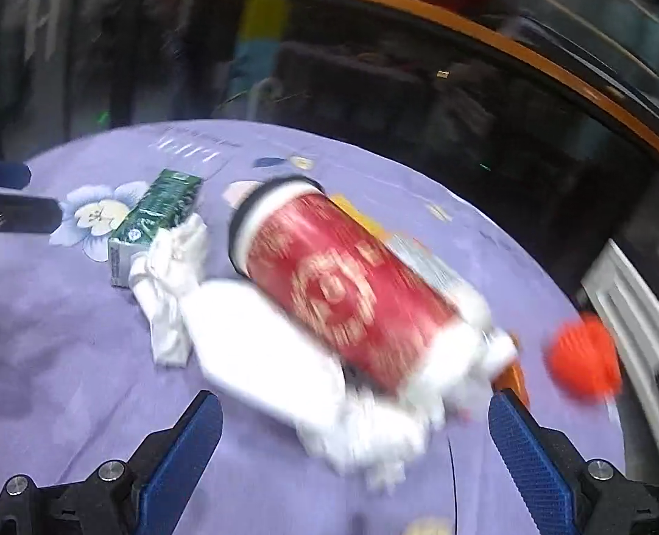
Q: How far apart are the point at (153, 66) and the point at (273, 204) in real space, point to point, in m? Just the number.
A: 0.912
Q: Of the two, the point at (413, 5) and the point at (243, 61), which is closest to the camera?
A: point at (413, 5)
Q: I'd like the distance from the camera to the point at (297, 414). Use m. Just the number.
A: 0.193
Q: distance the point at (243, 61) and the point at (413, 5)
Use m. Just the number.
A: 0.877
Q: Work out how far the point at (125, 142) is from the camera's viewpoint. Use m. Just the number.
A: 0.464
